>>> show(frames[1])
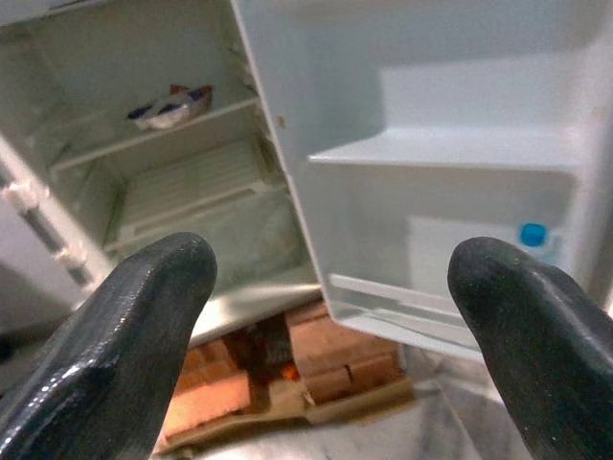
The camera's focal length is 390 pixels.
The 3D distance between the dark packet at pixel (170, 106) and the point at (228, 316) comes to 16.8 in.
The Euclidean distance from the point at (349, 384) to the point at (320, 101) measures 23.9 in.
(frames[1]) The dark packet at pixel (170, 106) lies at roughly 27.3 in from the camera.
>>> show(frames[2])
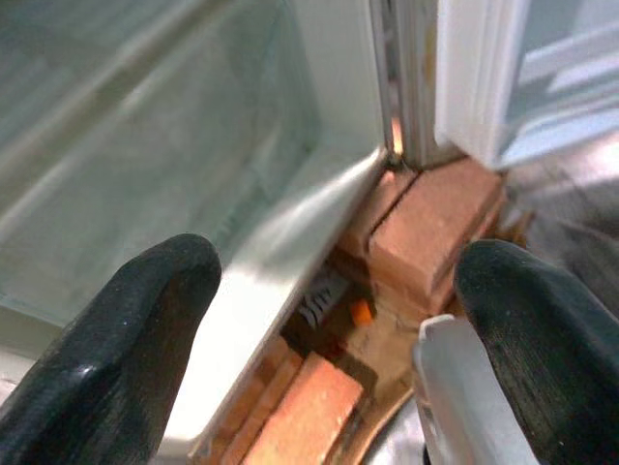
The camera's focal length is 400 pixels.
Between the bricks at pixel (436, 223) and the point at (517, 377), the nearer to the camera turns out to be the point at (517, 377).
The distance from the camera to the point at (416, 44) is 14.1 in.
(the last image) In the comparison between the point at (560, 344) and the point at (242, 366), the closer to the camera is the point at (560, 344).
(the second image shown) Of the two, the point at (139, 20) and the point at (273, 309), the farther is the point at (273, 309).
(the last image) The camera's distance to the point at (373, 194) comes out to 20.9 in.
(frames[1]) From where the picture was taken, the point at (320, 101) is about 19.0 in away.
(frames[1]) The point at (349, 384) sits 32.7 in from the camera.
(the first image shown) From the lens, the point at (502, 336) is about 3.2 in away.
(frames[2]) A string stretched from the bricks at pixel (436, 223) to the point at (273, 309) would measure 9.1 in.
